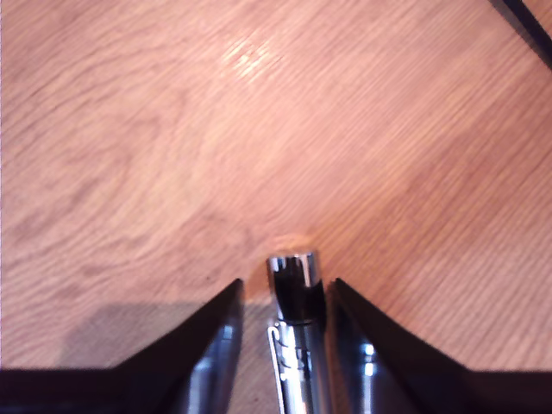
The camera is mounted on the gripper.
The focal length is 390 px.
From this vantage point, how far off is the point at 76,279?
132mm
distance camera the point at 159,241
135mm
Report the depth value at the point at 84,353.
134mm
